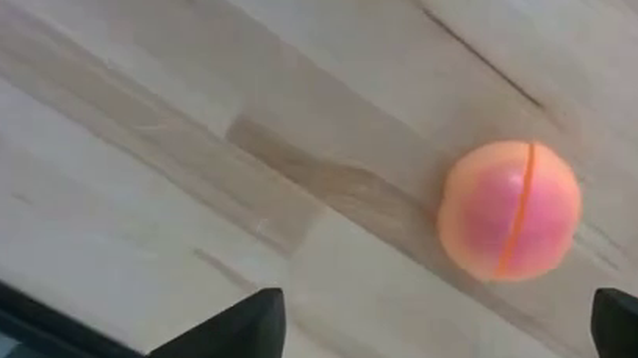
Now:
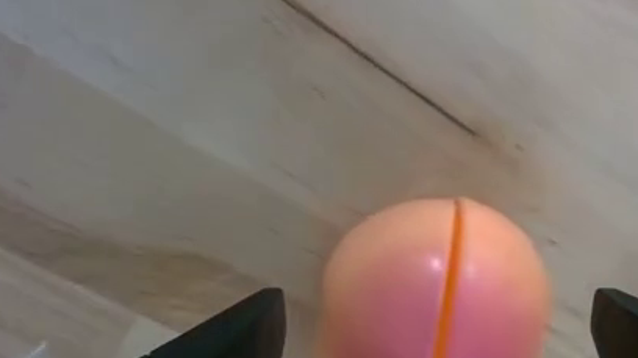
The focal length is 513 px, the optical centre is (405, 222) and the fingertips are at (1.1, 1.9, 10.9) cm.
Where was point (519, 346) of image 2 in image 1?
[560, 228]
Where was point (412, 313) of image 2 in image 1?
[503, 198]
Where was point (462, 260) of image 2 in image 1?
[534, 172]
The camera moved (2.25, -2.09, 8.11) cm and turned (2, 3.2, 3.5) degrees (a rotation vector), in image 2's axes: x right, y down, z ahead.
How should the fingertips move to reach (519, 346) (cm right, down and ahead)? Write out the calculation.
In image 1: (560, 228)
Lens distortion: small
Without the rotation = (560, 228) rotated by (-2, -3.2, -3.5) degrees = (530, 237)
Shift in y = 237 - 346 = -109 px
Pixels from centre = 237 - 222 = 15 px
Depth = (focal length * move down - pixels from centre * move ahead) / shift = (513 * (-2.09) - 15 * 8.11) / (-109) = (-1072.17 - 121.65) / (-109) = -1193.82 / (-109) = 11.0 cm
Right of the camera = (x - centre x) * depth / focal length = (519 - 405) * 11.0 / 513 = 2.4 cm
Down from the camera = (y - centre y) * depth / focal length = (346 - 222) * 11.0 / 513 = 2.7 cm
Offset = (right, down, depth) - fingertips = (2.4, 2.7, 11.0) - (1.1, 1.9, 10.9) = (1.3, 0.8, 0.1) cm
If I closed now, would that point be between the fingertips? yes
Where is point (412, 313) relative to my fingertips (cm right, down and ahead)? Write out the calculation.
In image 1: (503, 198)
Lens distortion: small
Without the rotation = (503, 198) rotated by (-2, -3.2, -3.5) degrees = (472, 211)
Shift in y = 211 - 313 = -102 px
Pixels from centre = 211 - 222 = -11 px
Depth = (focal length * move down - pixels from centre * move ahead) / shift = (513 * (-2.09) - (-11) * 8.11) / (-102) = (-1072.17 - (-89.21)) / (-102) = -982.96 / (-102) = 9.6 cm
Right of the camera = (x - centre x) * depth / focal length = (412 - 405) * 9.6 / 513 = 0.1 cm
Down from the camera = (y - centre y) * depth / focal length = (313 - 222) * 9.6 / 513 = 1.7 cm
Offset = (right, down, depth) - fingertips = (0.1, 1.7, 9.6) - (1.1, 1.9, 10.9) = (-1.0, -0.2, -1.3) cm
If I closed now, would that point be between the fingertips? yes
